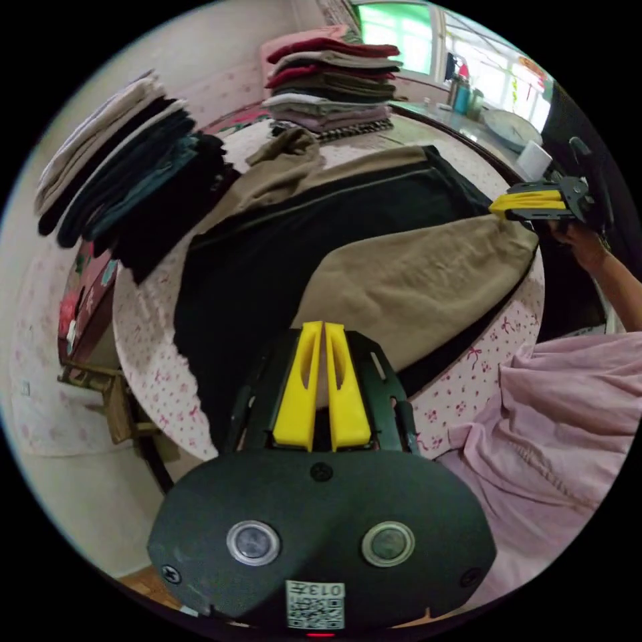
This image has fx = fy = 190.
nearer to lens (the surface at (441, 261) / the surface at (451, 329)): surface at (451, 329)
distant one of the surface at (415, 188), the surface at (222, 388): surface at (415, 188)
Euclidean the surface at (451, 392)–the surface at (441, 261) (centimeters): 20.1
